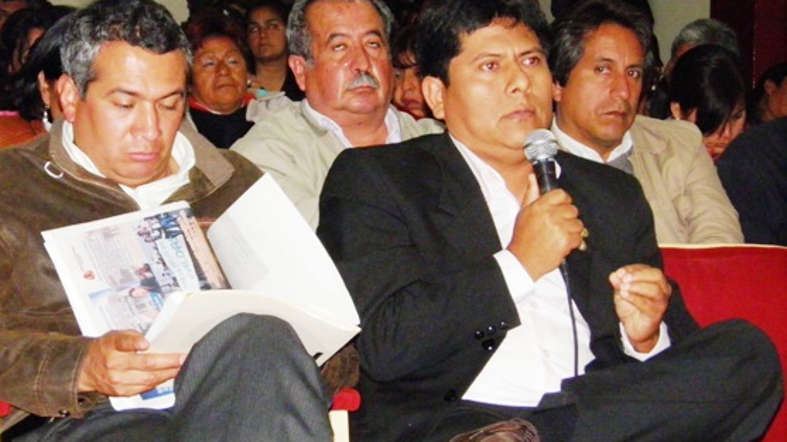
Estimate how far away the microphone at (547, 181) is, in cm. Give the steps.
Edges: (537, 129), (578, 249)
Actual size across the line of sight ≈ 18.5 cm
Size in pixels = sqrt((578 - 537)^2 + (249 - 129)^2) = 127 px
Focal length ≈ 2920 px
Depth = focal length * actual size / size in pixels = 2920 * 18.5 / 127 = 425.4 cm
